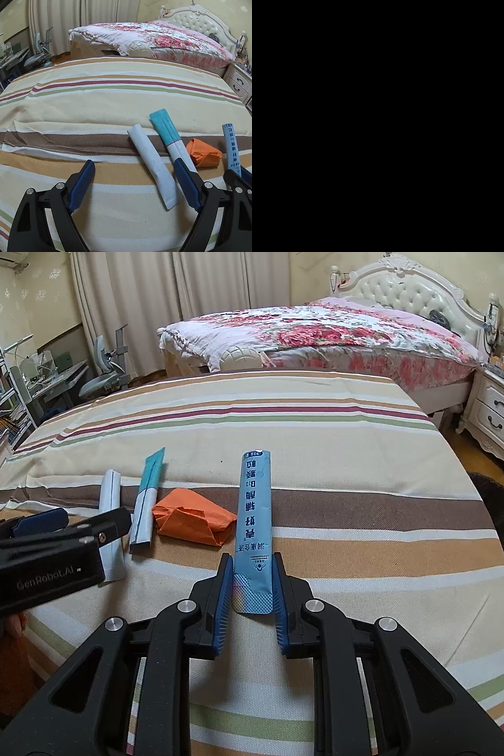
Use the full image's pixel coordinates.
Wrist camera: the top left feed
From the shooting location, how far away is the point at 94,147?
13.2 centimetres

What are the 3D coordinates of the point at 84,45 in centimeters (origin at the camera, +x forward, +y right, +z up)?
(79.3, -35.8, 67.3)

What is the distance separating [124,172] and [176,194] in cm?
5.9

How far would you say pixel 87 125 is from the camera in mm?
150

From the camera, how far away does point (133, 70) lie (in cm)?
24.3

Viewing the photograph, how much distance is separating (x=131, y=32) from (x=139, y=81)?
547 millimetres

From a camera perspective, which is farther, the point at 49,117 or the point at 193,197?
the point at 49,117

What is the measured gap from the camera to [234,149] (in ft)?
0.337

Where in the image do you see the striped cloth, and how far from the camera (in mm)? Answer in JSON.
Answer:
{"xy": [94, 108], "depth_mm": 168}

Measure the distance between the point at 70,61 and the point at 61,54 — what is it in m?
2.532

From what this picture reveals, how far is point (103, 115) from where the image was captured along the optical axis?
160mm

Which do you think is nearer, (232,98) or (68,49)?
(232,98)

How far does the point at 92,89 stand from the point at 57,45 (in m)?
2.675

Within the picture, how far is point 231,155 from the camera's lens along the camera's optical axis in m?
0.103

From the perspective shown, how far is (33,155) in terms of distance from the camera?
11.9 cm

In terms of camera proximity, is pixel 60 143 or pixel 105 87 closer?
pixel 60 143

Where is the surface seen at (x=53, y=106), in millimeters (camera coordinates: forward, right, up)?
(171, -121, 32)

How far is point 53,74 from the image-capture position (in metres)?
0.246
